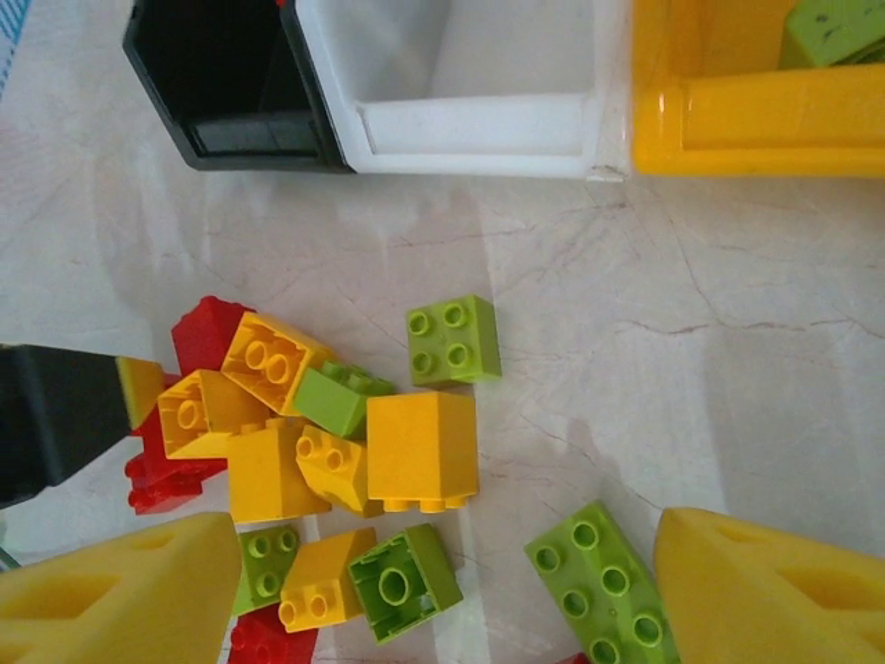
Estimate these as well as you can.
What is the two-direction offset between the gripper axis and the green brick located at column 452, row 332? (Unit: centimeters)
Right by 0.4 cm; down by 2.1 cm.
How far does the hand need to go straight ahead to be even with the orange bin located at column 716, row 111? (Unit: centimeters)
9.8 cm.
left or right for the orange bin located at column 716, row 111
Right.
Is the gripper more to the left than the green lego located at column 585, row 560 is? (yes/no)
Yes.
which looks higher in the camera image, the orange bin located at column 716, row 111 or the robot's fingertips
The orange bin located at column 716, row 111.
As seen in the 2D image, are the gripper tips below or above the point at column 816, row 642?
Above.
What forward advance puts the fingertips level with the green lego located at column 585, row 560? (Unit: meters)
0.062 m.
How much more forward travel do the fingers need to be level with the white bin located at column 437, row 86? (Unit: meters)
0.215 m.
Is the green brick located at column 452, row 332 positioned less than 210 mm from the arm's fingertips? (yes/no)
Yes.
